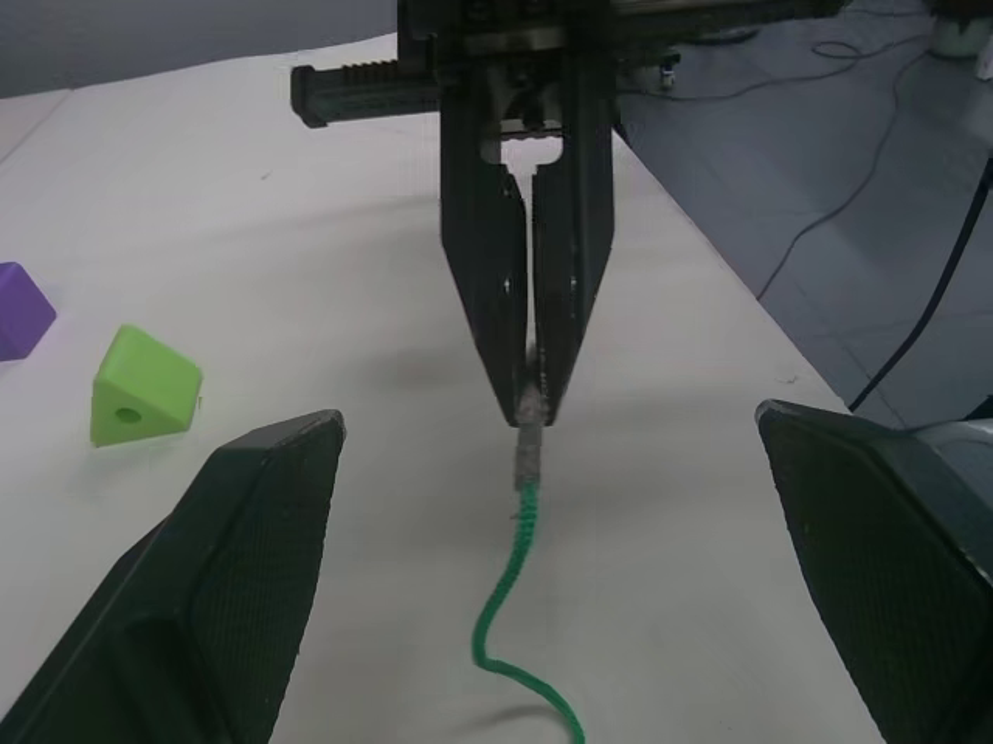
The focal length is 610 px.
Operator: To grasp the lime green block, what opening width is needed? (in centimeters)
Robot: about 3.5 centimetres
